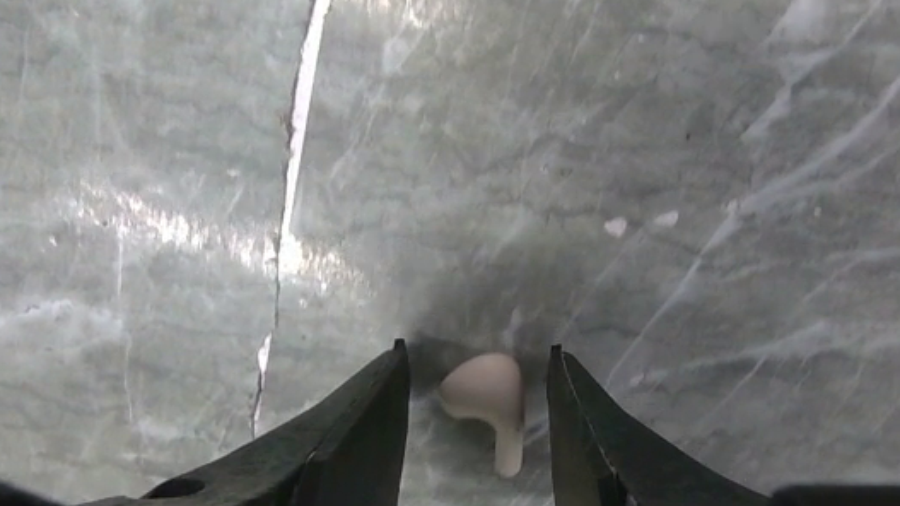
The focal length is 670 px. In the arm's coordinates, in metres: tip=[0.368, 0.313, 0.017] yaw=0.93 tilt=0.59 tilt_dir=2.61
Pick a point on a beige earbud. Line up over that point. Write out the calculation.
Beige earbud: pixel (484, 388)
Going straight down, the gripper lands at: (475, 366)
Error right in the image ≈ 0.002 m
Error up in the image ≈ -0.003 m
Image right, in the arm's axes = (cos(yaw), sin(yaw)) = (cos(0.93), sin(0.93)) = (0.598, 0.802)
Image up, in the arm's axes = (-sin(yaw), cos(yaw)) = (-0.802, 0.598)
Move = error right · image right + error up · image up = 0.002 · (0.598, 0.802) + (-0.003) · (-0.802, 0.598) = (0.004, 0.000) m
Target = tip + move = (0.368, 0.313) + (0.004, 0.000) = (0.372, 0.313) m
Distance to move = √(0.004² + 0.000²) = 0.004 m
Lined up before moving (within 0.02 m)? 0.004 < 0.02, so yes
